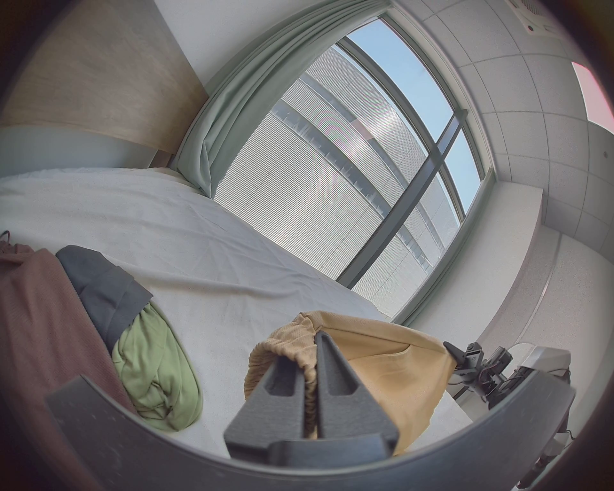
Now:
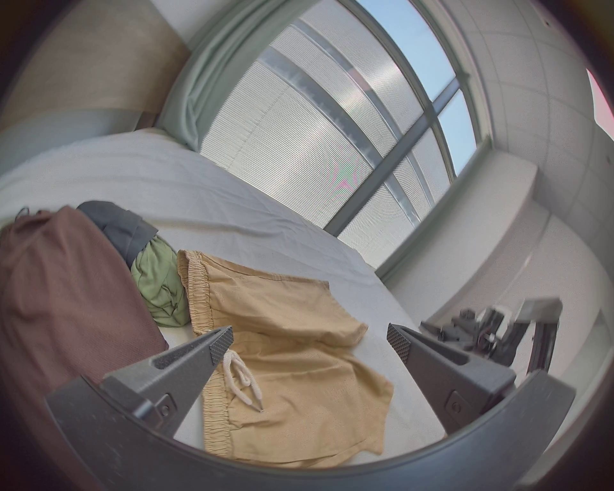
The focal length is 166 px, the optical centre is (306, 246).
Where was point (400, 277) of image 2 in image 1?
[418, 326]
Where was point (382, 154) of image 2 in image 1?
[389, 202]
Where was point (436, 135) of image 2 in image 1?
[443, 177]
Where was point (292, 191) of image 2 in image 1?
[304, 242]
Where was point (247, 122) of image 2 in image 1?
[262, 171]
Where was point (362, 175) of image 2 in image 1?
[372, 224]
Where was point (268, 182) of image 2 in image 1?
[280, 233]
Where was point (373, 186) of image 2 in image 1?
[385, 236]
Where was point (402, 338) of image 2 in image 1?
on the gripper
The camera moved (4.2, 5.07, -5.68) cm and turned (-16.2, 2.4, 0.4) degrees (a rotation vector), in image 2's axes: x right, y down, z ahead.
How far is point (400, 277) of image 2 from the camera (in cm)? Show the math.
Same point in image 1: (418, 326)
Lens distortion: too large to triangulate
Estimated depth ≈ 193.9 cm
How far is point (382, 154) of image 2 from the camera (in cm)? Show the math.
Same point in image 1: (389, 202)
Lens distortion: too large to triangulate
Estimated depth ≈ 132.1 cm
